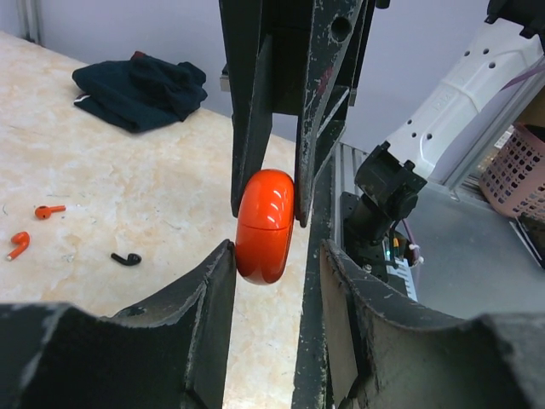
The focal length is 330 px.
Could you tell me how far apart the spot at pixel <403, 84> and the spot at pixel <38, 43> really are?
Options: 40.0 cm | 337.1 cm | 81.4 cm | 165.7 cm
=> 81.4 cm
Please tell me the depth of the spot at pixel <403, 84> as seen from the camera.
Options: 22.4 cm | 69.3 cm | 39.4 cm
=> 69.3 cm
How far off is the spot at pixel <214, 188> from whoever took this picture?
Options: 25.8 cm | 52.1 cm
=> 52.1 cm
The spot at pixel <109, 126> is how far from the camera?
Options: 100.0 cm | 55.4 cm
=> 55.4 cm
